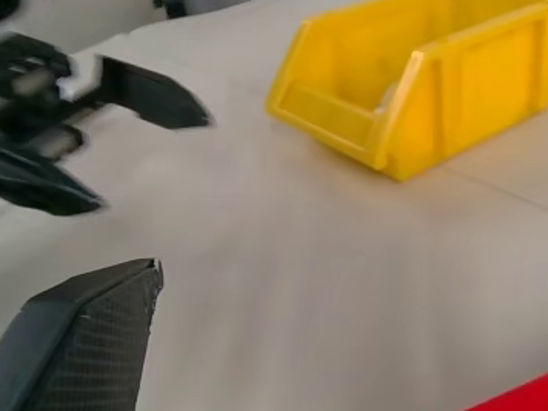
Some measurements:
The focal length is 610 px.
Q1. Can you tell how far the spot at (273, 368) is from the camera? Use a full sentence.
A1. From the viewpoint of this photo, the spot at (273, 368) is 28.0 cm away.

Q2. camera to the spot at (397, 176) distance pls
Use a full sentence.
A2. The image puts the spot at (397, 176) at a depth of 38.2 cm.

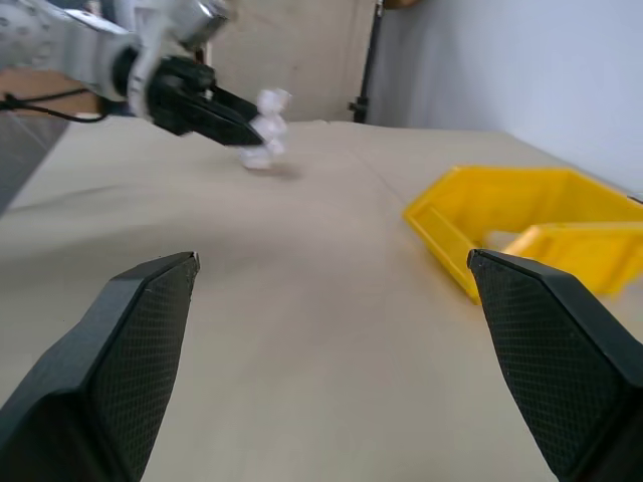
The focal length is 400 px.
Q3. Can you tell how far the spot at (582, 462) is from the camera? Use a full sentence.
A3. From the viewpoint of this photo, the spot at (582, 462) is 6.3 cm away.

Q4. camera to the spot at (610, 400) distance pls
Use a full sentence.
A4. The image puts the spot at (610, 400) at a depth of 5.8 cm.

